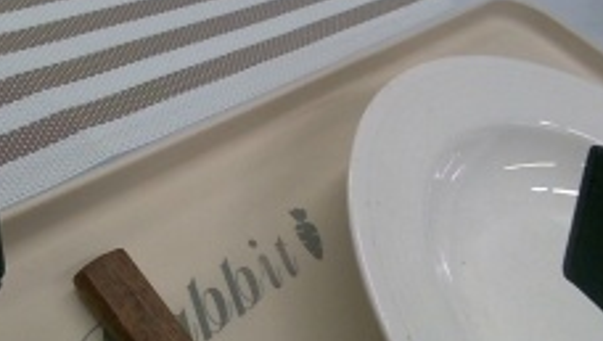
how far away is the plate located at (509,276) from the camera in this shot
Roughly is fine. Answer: The camera is 9 inches from the plate located at (509,276).
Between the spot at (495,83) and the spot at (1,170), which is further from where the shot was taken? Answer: Looks like the spot at (495,83).
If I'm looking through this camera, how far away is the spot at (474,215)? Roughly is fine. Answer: It's roughly 9 inches from the lens.
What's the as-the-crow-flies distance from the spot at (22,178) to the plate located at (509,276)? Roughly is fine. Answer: Around 7 inches, point to point.
